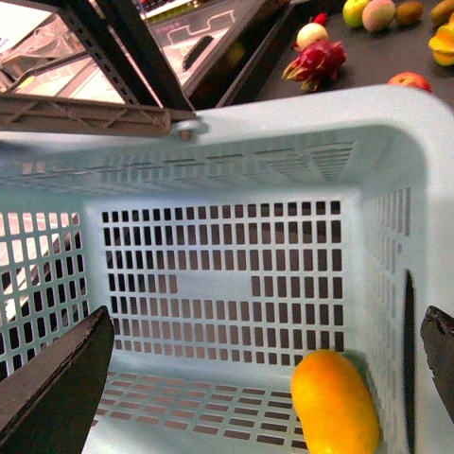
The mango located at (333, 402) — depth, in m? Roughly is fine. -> Maybe 0.29 m.
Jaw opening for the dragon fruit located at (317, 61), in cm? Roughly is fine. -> Best guess: 12 cm.
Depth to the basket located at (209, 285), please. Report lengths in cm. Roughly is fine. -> That's 42 cm.
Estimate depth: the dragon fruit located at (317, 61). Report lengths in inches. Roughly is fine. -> Around 37 in.
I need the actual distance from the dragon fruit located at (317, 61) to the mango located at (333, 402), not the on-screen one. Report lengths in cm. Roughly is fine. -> Close to 85 cm.
